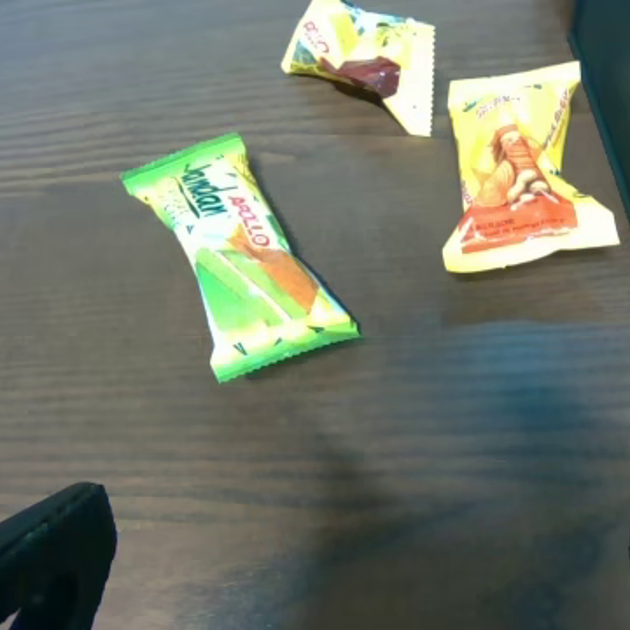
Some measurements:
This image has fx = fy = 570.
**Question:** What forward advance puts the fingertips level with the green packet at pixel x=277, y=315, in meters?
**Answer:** 0.120 meters along the approach axis.

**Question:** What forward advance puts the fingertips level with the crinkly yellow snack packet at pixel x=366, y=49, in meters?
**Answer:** 0.249 meters along the approach axis.

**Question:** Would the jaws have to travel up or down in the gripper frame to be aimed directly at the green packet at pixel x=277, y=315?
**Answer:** You'd move down.

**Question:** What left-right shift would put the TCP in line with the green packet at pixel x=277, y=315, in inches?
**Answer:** Around 1.3 inches left.

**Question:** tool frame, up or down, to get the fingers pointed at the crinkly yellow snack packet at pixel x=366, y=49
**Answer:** Move the gripper up.

